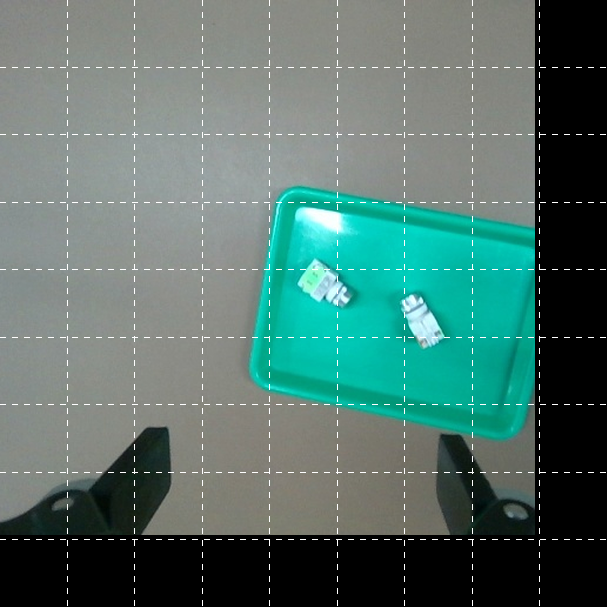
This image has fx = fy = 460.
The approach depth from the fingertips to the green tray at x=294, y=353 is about 0.42 m.
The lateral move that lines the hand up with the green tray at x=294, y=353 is 0.04 m to the left.
